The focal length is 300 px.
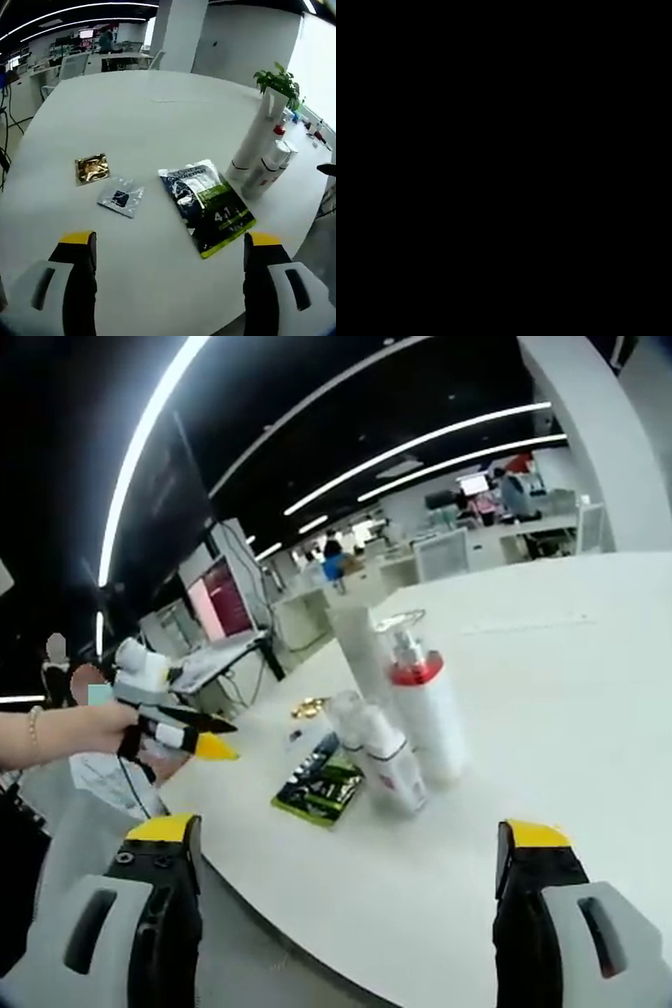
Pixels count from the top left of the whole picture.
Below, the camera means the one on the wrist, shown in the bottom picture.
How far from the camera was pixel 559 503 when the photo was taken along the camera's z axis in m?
2.300

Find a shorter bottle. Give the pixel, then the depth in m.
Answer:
[388,752], 0.216 m

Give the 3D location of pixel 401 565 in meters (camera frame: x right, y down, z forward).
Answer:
(0.593, -0.985, 2.536)

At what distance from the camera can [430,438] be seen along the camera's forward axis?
11.814ft

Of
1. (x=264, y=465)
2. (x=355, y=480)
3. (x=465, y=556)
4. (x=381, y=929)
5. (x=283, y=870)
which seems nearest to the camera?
(x=381, y=929)

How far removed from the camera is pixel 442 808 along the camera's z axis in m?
0.236

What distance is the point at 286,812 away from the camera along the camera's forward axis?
31.7 centimetres

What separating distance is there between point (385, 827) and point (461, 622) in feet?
1.649

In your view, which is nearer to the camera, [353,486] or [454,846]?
[454,846]

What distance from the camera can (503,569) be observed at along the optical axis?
2.926 ft

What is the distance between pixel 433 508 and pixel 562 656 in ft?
17.873

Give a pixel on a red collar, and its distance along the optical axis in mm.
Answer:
(418, 672), 219 mm

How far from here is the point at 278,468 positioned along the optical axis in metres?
3.575

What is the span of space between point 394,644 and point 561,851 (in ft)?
0.605

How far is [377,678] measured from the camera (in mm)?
253

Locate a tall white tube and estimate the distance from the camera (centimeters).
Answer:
(364, 654), 25.0 centimeters

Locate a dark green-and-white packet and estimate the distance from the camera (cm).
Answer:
[320,787], 33.2 cm

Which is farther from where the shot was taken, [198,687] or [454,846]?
[198,687]

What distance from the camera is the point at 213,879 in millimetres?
249

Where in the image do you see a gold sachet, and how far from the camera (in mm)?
(311, 707), 550 mm

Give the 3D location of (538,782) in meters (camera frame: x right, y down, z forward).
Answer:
(0.181, 0.097, 0.204)

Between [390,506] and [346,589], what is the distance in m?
3.211
